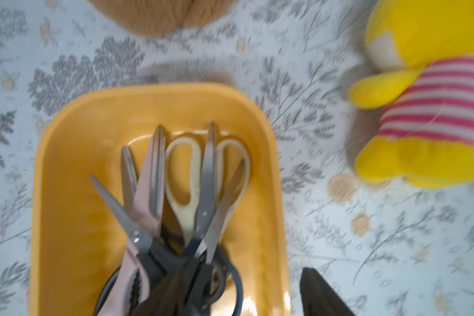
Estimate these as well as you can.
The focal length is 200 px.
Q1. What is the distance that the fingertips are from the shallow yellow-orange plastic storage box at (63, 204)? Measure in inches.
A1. ~5.5in.

